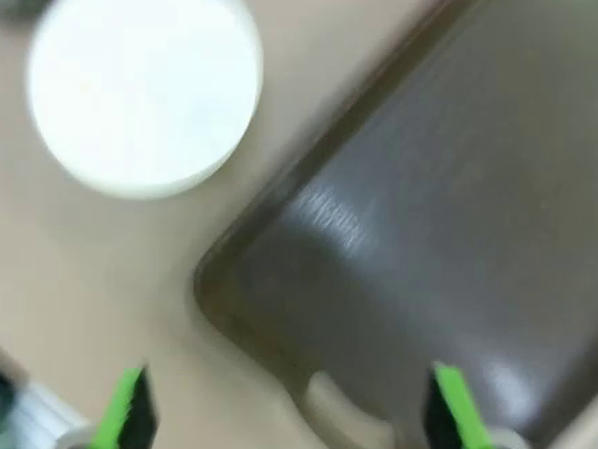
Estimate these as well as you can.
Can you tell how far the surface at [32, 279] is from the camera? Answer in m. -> 0.282
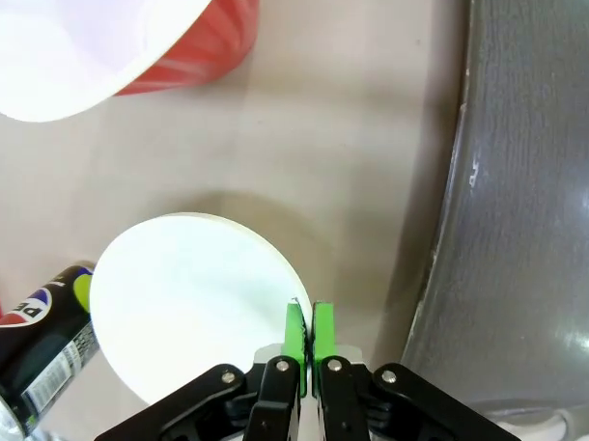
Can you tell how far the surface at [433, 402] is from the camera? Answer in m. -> 0.084
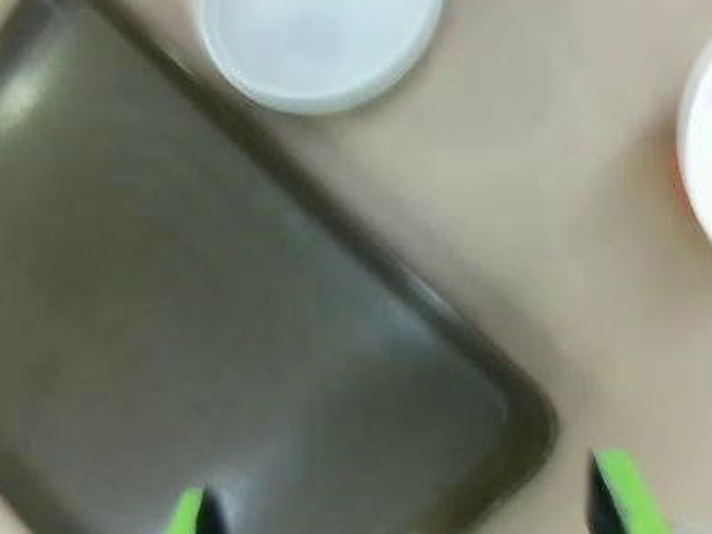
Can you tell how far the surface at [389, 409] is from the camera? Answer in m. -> 0.324
